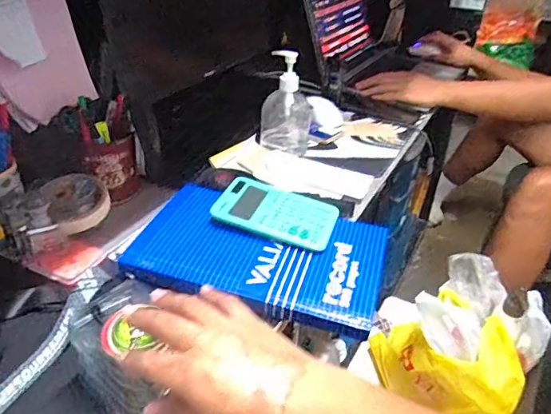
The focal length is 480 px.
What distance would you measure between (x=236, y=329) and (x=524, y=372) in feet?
1.871

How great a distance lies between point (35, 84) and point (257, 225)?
31.5 cm

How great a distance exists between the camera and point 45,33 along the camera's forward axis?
58.6 cm

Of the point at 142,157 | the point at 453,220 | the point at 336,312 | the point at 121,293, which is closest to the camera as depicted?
the point at 121,293

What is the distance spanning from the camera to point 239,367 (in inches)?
11.34

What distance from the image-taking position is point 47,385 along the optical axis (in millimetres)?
438

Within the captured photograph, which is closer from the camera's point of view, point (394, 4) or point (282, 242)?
point (282, 242)

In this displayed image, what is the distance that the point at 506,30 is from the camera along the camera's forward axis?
233.9 cm

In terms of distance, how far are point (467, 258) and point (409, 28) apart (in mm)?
1028

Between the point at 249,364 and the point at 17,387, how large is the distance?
10.56 inches

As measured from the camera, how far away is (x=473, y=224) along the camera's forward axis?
195.0cm

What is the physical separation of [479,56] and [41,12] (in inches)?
46.80

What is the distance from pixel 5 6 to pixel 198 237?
33.1 centimetres

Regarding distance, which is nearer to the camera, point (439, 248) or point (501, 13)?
point (439, 248)

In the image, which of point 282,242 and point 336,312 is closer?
point 336,312

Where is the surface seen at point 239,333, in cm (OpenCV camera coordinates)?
(-2.3, 8.2, 31.2)

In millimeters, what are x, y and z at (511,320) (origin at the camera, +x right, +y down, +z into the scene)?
(351, 169, 719)

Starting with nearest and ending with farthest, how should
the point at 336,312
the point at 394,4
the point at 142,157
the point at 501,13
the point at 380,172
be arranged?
the point at 336,312, the point at 142,157, the point at 380,172, the point at 394,4, the point at 501,13

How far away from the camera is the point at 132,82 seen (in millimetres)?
964

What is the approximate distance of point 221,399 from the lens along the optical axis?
279 millimetres

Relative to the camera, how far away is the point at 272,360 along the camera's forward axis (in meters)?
0.295

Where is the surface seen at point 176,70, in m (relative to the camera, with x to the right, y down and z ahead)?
(-0.209, -0.289, 1.027)

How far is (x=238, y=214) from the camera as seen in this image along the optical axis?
1.975 ft
